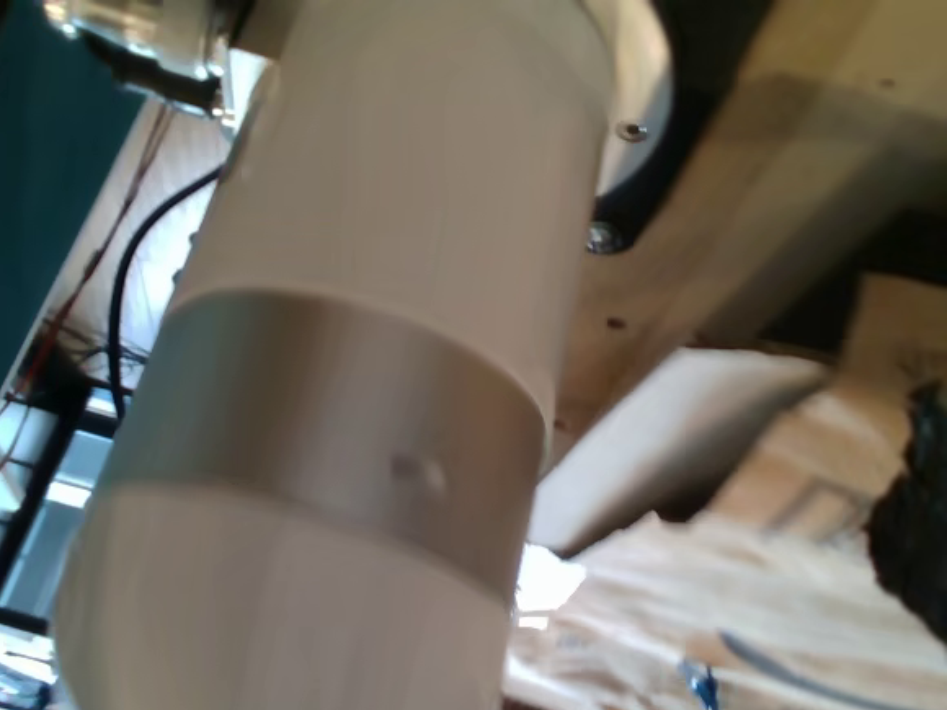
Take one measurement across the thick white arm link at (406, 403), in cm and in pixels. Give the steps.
Physical size ~ 8.2 cm
Edge pixels: (151, 355), (547, 430)
Apparent size = sqrt((547 - 151)**2 + (430 - 355)**2) = 403 px
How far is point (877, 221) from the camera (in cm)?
31.6
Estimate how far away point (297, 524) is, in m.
0.168
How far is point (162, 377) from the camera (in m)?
0.192
